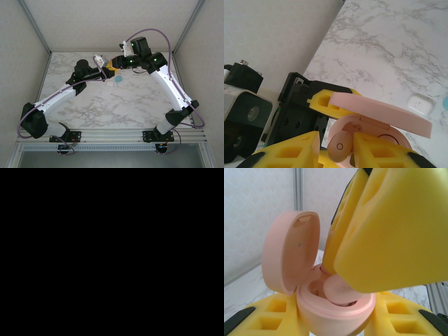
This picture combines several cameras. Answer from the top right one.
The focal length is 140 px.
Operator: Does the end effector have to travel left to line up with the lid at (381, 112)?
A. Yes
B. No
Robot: B
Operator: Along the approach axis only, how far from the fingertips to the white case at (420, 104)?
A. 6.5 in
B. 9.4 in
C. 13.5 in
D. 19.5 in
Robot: B
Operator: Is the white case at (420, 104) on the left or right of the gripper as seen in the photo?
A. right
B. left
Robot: A
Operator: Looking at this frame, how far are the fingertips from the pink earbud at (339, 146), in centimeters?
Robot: 0.8 cm
